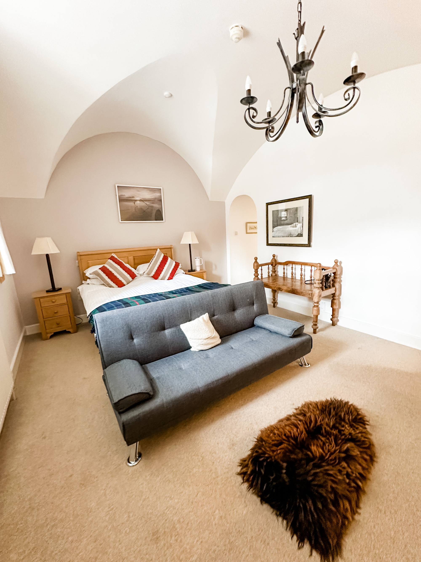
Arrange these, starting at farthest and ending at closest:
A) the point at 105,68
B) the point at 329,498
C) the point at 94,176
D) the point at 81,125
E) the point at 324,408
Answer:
the point at 94,176 > the point at 81,125 > the point at 105,68 > the point at 324,408 > the point at 329,498

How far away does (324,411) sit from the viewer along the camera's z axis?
1.62m

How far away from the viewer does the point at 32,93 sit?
2281 millimetres

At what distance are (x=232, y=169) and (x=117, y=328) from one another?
367cm

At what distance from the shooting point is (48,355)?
276 cm

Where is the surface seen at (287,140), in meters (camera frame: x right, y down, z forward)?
(1.17, -2.14, 3.48)

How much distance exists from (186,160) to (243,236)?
2046 mm

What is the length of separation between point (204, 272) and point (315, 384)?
2.90m

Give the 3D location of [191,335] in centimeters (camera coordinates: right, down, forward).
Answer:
(-16, 48, 201)

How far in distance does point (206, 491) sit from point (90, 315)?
1983mm

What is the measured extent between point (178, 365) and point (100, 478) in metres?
0.77

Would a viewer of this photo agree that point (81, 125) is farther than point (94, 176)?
No

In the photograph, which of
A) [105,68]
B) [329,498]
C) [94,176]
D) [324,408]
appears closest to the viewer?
[329,498]

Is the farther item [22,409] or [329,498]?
[22,409]

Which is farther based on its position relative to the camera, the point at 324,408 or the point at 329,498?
the point at 324,408

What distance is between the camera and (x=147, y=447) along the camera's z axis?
1.53 metres

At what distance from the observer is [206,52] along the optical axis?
2.16m

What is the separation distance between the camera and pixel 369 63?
2.28 meters

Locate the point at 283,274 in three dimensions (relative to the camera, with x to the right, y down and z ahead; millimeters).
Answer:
(1257, -120, 3947)

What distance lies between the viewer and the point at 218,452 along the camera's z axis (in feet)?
4.78

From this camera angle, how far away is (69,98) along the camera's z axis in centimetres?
243

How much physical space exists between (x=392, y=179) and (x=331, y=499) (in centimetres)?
295

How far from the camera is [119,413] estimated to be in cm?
136
